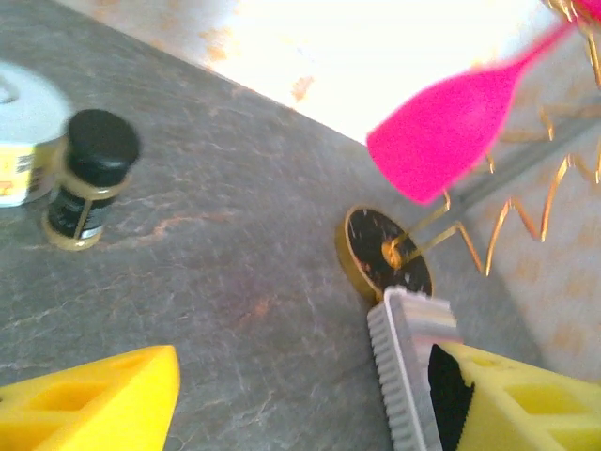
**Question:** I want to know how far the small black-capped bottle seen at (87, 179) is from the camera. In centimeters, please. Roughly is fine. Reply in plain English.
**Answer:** The image puts the small black-capped bottle seen at (87, 179) at a depth of 21 cm.

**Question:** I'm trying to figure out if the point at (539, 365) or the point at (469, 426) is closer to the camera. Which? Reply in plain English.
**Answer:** Comparing how far the point at (539, 365) and the point at (469, 426) are from the camera, the nearer is the point at (469, 426).

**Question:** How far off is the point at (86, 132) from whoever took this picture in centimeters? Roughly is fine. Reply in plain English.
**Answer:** In camera coordinates, the point at (86, 132) has a depth of 20 cm.

